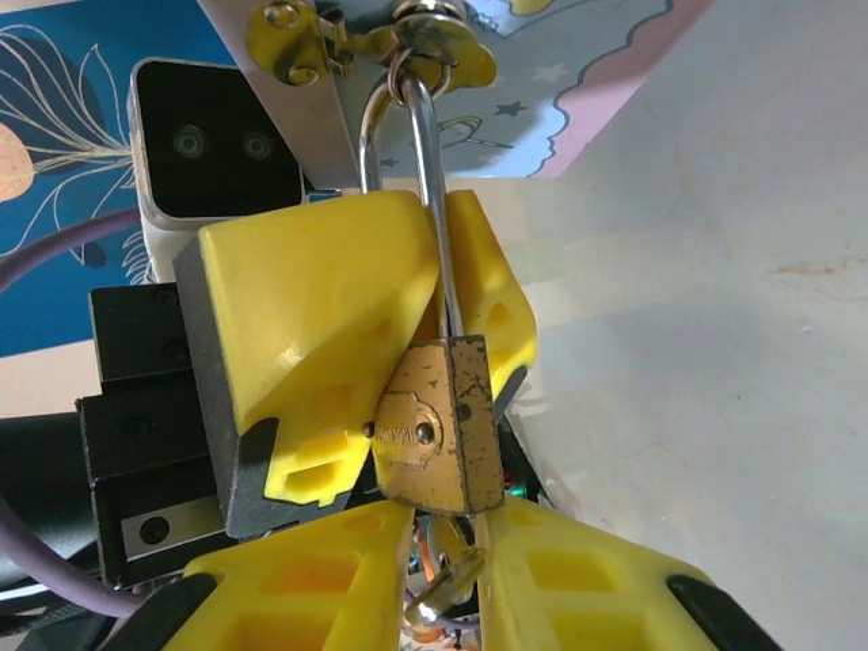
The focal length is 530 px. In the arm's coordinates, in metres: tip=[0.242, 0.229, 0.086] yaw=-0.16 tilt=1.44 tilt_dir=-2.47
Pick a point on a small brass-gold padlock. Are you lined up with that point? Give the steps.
Small brass-gold padlock: at (431, 440)
Going straight down, the gripper lands at: (854, 432)
Offset right in the picture ≈ -0.012 m
Offset up in the picture ≈ 0.019 m
Picture right, in the arm's axes = (cos(yaw), sin(yaw)) = (cos(-0.16), sin(-0.16)) = (0.987, -0.159)
Picture up, in the arm's axes = (-sin(yaw), cos(yaw)) = (0.159, 0.987)
Move = offset right × picture right + offset up × picture up = -0.012 × (0.987, -0.159) + 0.019 × (0.159, 0.987) = (-0.009, 0.021) m
New position = tip + move = (0.242, 0.229) + (-0.009, 0.021) = (0.233, 0.250) m
Length of the move = √((-0.009)² + 0.021²) = 0.023 m
Lined up (within 0.02 m)? 0.023 ≥ 0.02, so no
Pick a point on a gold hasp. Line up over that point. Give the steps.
Gold hasp: at (292, 38)
Going straight down, the gripper lands at: (854, 432)
Offset right in the picture ≈ -0.073 m
Offset up in the picture ≈ 0.036 m
Picture right, in the arm's axes = (cos(yaw), sin(yaw)) = (cos(-0.16), sin(-0.16)) = (0.987, -0.159)
Picture up, in the arm's axes = (-sin(yaw), cos(yaw)) = (0.159, 0.987)
Move = offset right × picture right + offset up × picture up = -0.073 × (0.987, -0.159) + 0.036 × (0.159, 0.987) = (-0.066, 0.047) m
New position = tip + move = (0.242, 0.229) + (-0.066, 0.047) = (0.176, 0.276) m
Length of the move = √((-0.066)² + 0.047²) = 0.081 m
Lined up before the move (within 0.02 m)? 0.081 ≥ 0.02, so no
